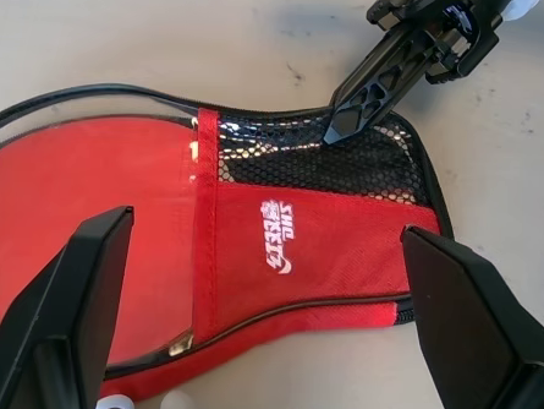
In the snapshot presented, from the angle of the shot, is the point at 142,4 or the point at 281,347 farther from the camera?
the point at 142,4

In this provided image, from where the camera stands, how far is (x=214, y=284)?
0.725 ft

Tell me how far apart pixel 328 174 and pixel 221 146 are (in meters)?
0.06

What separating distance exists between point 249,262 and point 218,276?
0.053 feet

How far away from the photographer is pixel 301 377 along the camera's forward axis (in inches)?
8.46

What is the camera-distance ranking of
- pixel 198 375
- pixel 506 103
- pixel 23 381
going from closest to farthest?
pixel 23 381 → pixel 198 375 → pixel 506 103

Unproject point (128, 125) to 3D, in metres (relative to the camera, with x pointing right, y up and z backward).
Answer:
(-0.086, 0.047, -0.283)

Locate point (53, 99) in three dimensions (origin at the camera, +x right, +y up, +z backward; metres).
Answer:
(-0.139, 0.067, -0.296)

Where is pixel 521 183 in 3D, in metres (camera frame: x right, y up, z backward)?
(0.149, 0.013, -0.306)

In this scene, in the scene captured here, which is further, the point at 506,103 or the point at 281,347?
the point at 506,103

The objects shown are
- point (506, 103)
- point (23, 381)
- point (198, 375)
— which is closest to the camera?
point (23, 381)

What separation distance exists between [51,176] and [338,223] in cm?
15.9

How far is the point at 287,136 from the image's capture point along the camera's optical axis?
0.902 ft

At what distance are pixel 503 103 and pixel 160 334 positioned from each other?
27.3 centimetres

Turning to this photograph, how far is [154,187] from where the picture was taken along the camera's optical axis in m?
0.26

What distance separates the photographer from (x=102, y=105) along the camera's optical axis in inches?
11.92

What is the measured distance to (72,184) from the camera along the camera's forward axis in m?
0.26

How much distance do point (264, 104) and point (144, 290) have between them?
151 mm

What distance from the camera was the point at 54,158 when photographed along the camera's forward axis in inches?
10.58

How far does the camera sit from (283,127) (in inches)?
10.87

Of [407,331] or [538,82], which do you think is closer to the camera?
[407,331]

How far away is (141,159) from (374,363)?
162 mm

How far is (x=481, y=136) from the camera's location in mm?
325
